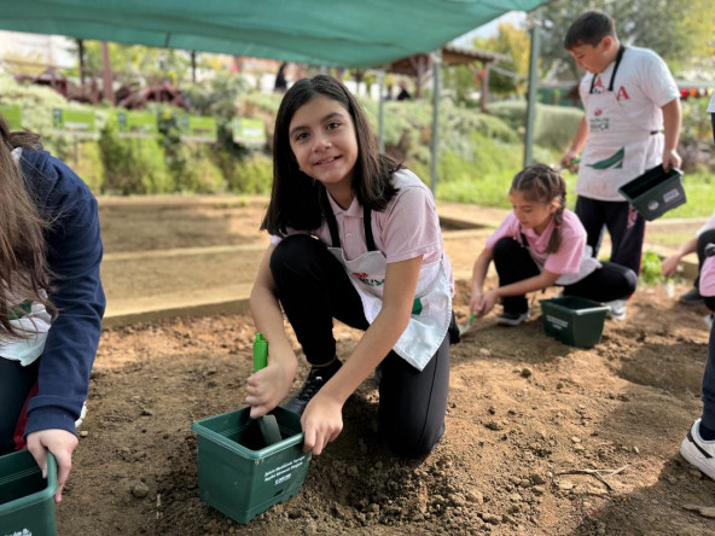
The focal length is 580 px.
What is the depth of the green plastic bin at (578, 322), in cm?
250.0
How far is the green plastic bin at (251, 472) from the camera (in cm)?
129.1
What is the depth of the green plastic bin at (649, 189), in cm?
284.0
